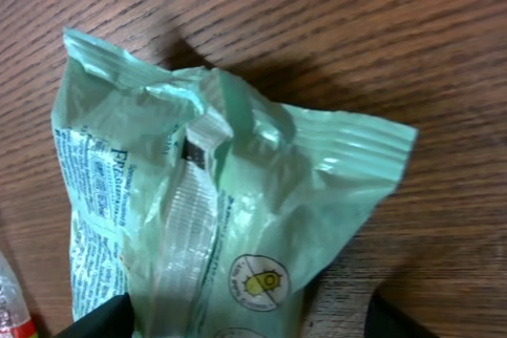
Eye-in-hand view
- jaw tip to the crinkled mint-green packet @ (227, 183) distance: 5cm
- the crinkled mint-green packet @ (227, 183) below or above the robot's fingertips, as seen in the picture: above
